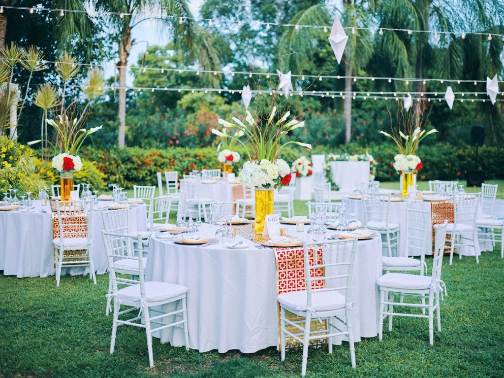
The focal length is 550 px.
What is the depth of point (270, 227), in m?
4.81
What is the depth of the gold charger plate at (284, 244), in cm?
435.5
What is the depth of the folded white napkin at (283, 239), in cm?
448.8
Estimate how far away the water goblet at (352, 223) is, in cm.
507.8
